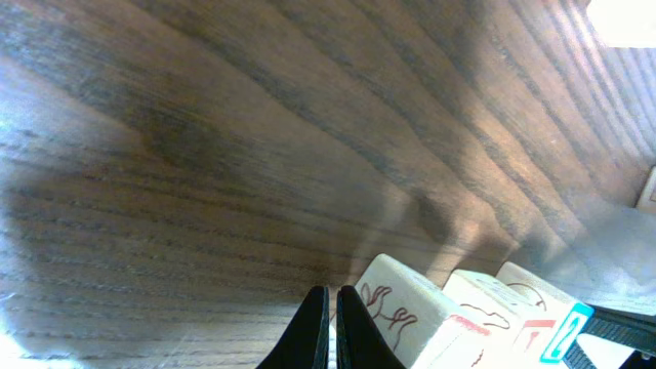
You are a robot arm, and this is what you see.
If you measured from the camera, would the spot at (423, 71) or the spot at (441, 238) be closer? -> The spot at (423, 71)
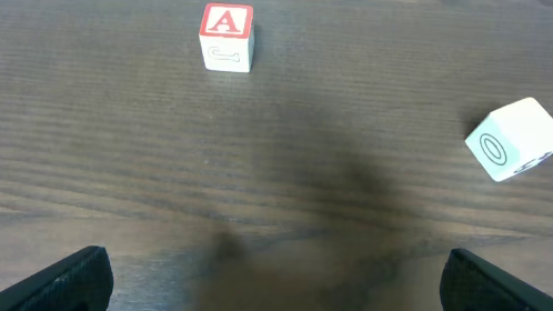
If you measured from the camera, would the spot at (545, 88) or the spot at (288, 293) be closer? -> The spot at (288, 293)
